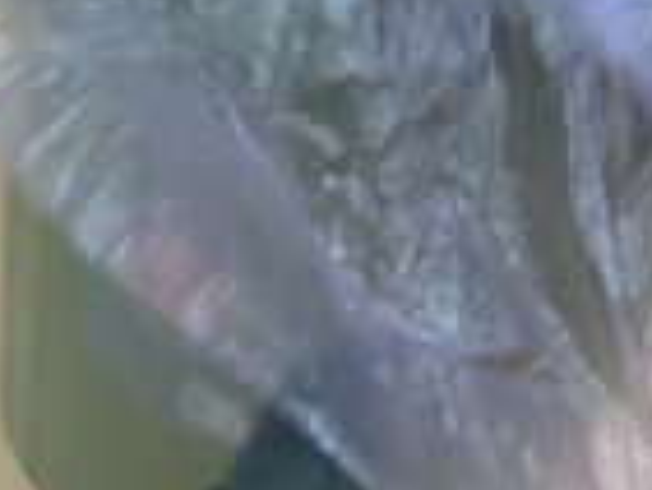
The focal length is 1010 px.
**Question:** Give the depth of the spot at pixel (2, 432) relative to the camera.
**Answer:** around 28.7 centimeters

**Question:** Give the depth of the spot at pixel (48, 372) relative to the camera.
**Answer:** around 24.7 centimeters

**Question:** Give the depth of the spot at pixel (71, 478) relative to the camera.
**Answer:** around 25.8 centimeters

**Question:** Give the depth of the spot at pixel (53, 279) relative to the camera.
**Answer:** around 23.1 centimeters

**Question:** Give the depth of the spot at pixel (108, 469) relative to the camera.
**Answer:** around 24.3 centimeters

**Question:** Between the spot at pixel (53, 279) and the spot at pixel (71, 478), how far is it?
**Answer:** around 5.7 centimeters

